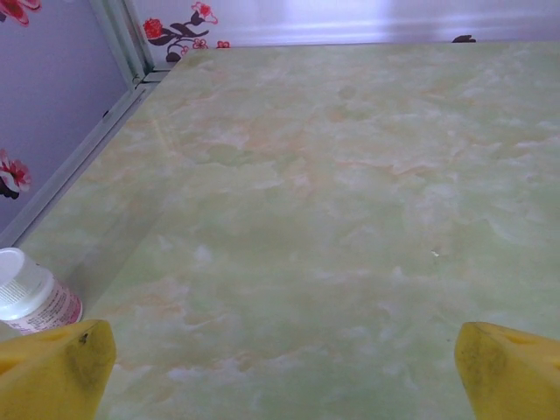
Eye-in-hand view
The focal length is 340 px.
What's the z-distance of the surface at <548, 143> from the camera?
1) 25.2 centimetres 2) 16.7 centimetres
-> 1
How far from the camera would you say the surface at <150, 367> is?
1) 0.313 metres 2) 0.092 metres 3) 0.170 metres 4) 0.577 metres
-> 3
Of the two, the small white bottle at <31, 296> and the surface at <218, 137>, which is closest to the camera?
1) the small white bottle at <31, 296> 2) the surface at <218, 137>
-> 1
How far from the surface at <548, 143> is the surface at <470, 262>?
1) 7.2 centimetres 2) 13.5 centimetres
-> 2
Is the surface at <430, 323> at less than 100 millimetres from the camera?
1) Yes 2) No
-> 2
